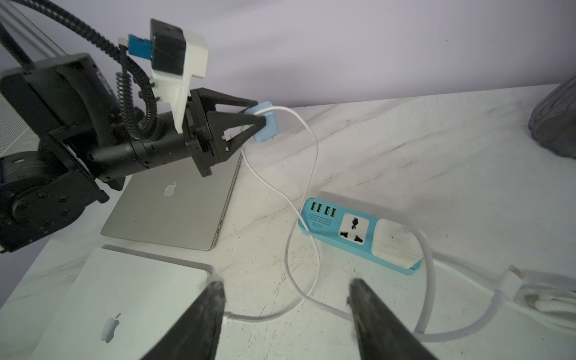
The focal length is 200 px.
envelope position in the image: not in the image
depth reading for the white laptop near (124, 296): 0.358 m
